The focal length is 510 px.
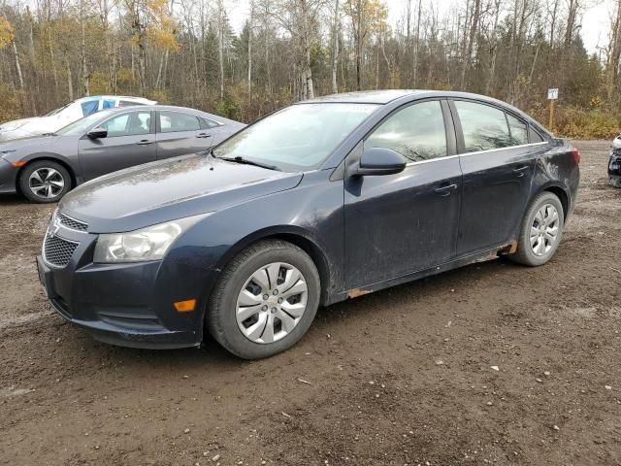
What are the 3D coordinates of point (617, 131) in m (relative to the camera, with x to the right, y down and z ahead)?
(12.28, -4.05, 20.42)

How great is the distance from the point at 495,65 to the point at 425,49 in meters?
13.1

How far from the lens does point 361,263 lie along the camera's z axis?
11.5ft

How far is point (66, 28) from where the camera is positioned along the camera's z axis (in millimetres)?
31578

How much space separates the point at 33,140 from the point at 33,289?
4364 millimetres

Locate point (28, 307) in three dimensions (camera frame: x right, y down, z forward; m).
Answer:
(-2.19, 0.58, 3.96)

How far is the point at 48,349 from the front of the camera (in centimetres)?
329

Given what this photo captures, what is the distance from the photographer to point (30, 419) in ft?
8.48

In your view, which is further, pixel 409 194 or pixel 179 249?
pixel 409 194

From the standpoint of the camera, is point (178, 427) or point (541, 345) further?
point (541, 345)

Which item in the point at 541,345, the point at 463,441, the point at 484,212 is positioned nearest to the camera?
the point at 463,441

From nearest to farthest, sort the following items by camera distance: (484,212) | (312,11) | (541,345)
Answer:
(541,345) → (484,212) → (312,11)

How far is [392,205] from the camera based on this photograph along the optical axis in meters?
3.56

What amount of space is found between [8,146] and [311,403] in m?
6.97

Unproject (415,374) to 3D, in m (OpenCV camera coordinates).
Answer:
(0.62, 0.83, 3.01)

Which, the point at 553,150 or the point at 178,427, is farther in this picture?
the point at 553,150

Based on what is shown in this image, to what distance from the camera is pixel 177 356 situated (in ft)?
10.5

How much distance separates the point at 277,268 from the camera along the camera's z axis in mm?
3068

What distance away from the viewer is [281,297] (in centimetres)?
313

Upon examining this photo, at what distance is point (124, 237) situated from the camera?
279cm

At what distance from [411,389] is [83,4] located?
3507 centimetres

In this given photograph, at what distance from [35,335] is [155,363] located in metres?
1.01

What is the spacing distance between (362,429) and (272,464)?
488mm
